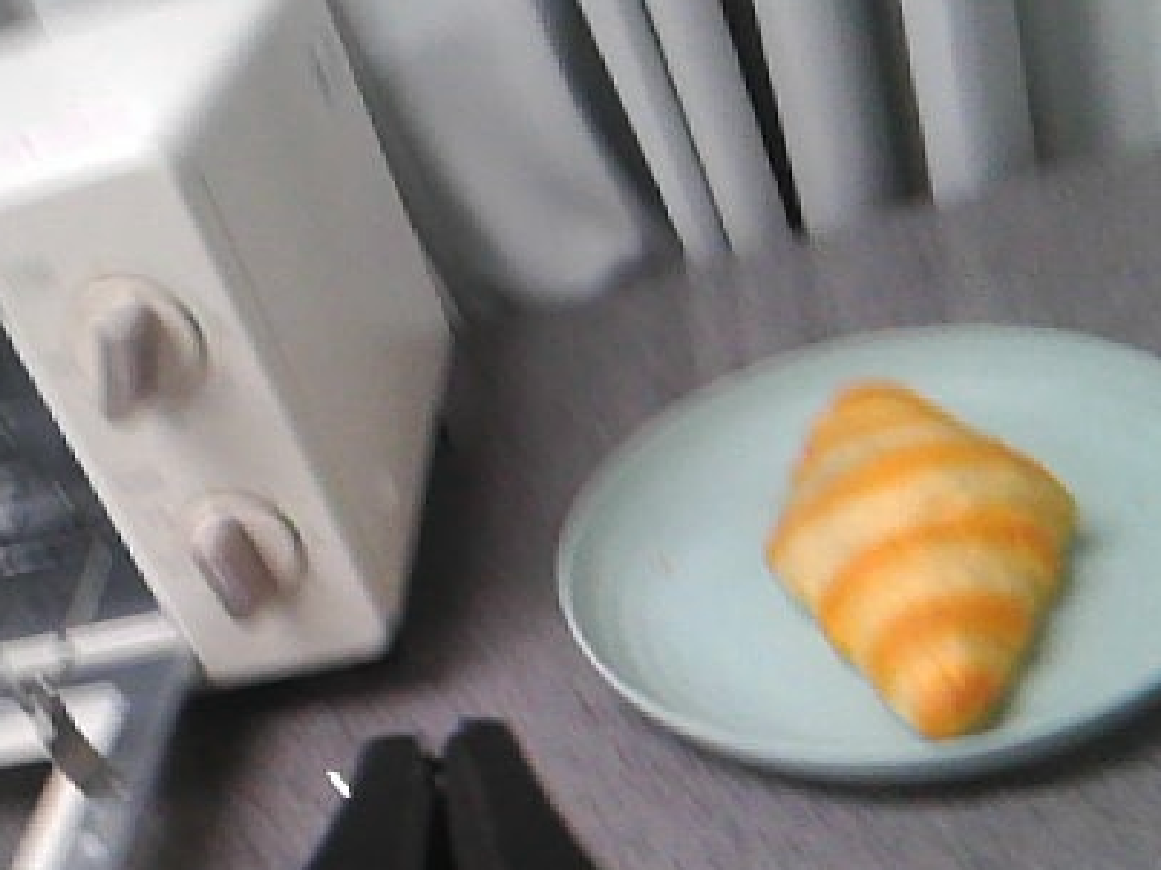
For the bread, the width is 0.078m.
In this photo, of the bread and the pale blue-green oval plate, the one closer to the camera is the bread.
